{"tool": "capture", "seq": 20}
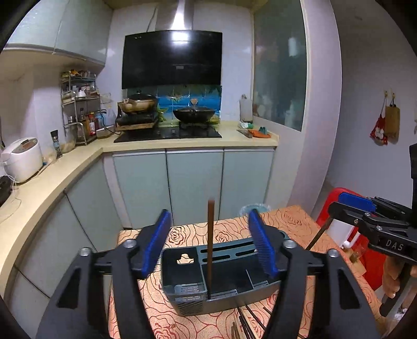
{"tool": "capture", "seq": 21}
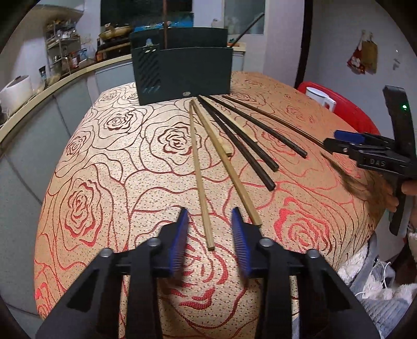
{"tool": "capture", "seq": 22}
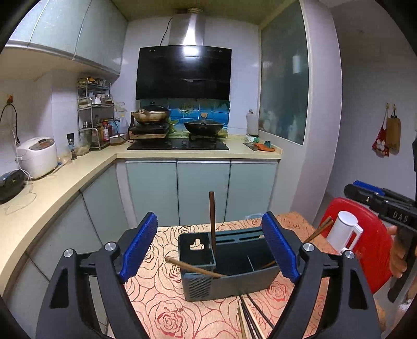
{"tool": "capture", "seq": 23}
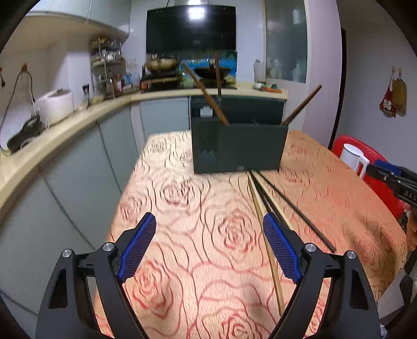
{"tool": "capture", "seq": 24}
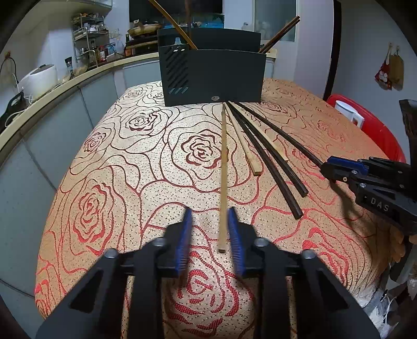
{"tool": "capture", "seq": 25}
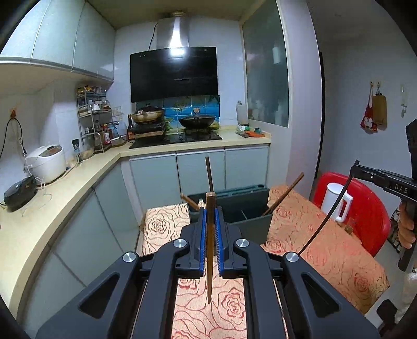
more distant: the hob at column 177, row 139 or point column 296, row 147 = hob at column 177, row 139
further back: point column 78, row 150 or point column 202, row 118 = point column 202, row 118
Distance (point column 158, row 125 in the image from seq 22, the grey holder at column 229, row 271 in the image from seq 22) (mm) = 1080
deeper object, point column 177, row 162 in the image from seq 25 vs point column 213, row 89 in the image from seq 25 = point column 213, row 89 in the image from seq 25
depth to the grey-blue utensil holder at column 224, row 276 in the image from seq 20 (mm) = 229
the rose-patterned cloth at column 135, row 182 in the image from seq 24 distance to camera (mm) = 156
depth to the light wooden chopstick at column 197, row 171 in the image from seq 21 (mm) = 165
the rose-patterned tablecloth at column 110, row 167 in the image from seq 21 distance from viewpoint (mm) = 169
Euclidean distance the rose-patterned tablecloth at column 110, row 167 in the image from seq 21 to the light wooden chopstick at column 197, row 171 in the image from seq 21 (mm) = 109
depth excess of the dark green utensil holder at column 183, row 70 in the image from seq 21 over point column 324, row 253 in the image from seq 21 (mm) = 174
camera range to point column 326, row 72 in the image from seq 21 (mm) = 1369
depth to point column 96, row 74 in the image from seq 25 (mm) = 905
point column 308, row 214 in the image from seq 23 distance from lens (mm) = 251
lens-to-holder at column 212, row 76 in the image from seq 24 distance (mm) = 267
